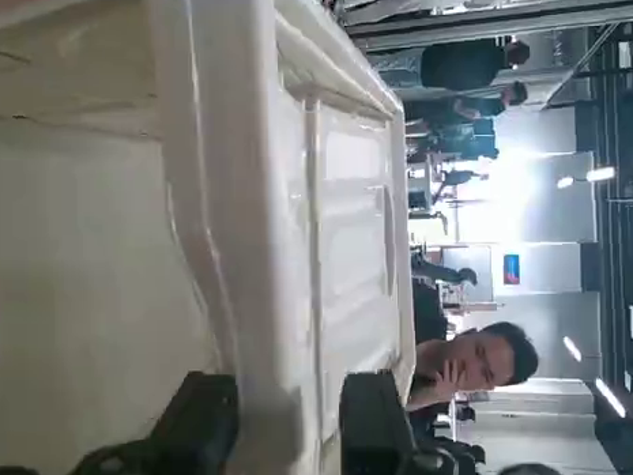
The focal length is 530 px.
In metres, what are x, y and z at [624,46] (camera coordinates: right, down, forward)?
(3.568, -2.213, 5.947)

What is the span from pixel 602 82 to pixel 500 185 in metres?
1.657

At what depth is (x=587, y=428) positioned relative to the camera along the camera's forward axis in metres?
6.409

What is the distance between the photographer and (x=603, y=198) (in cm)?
615.5

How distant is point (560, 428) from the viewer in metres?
6.472

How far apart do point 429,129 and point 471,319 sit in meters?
2.408

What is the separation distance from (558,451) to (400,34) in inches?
261.33

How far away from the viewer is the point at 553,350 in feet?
21.127

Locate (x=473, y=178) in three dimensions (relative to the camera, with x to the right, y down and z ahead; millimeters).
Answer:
(1911, -716, 6380)

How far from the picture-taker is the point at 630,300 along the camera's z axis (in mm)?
6193

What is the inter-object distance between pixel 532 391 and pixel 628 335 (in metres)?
1.320

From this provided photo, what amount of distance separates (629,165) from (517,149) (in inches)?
50.14

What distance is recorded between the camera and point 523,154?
6270 mm

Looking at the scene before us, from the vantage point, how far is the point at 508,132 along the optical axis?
6.278 metres

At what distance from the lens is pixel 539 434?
6458mm

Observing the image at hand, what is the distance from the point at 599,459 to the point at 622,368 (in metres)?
1.112

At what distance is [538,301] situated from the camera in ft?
21.015

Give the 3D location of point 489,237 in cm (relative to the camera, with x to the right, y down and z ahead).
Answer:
(213.0, -0.1, 644.6)
